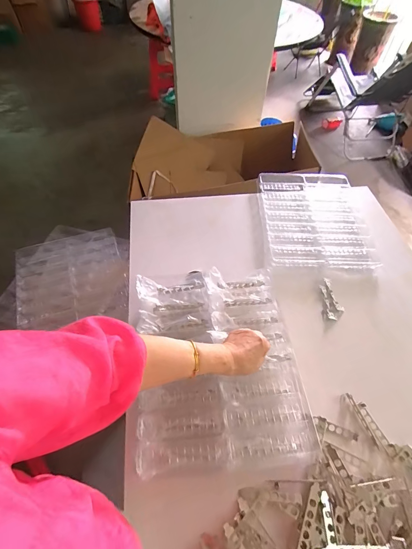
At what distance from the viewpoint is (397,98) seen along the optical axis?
7.040 ft

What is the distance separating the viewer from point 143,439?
550mm

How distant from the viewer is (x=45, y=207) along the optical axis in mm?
2023

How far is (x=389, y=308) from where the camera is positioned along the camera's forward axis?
81.4 cm

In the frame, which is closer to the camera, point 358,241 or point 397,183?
point 358,241

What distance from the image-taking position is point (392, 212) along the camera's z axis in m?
2.097

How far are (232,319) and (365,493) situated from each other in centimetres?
41.9

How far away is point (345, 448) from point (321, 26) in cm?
267.1

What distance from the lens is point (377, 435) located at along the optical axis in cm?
63.4

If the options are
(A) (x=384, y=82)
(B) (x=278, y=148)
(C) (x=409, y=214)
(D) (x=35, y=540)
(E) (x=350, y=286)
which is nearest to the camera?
(D) (x=35, y=540)

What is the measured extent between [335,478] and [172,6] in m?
1.967

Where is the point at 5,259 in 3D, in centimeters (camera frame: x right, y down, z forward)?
(-135.0, -10.0, 195.9)

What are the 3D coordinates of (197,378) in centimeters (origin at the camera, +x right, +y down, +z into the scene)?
(-1.8, 22.9, 64.1)

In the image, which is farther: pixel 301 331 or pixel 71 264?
pixel 71 264

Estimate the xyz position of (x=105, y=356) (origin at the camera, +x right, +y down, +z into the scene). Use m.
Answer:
(-0.125, 0.102, 0.361)

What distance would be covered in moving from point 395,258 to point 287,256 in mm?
329

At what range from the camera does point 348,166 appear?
231.6 cm

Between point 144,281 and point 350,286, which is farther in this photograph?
point 350,286

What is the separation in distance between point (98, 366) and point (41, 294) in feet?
2.445

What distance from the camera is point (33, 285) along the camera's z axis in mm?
993

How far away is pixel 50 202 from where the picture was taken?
2.008m

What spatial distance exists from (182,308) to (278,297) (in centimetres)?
28.0

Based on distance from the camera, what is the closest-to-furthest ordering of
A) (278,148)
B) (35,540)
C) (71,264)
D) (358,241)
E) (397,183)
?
(35,540), (358,241), (71,264), (278,148), (397,183)
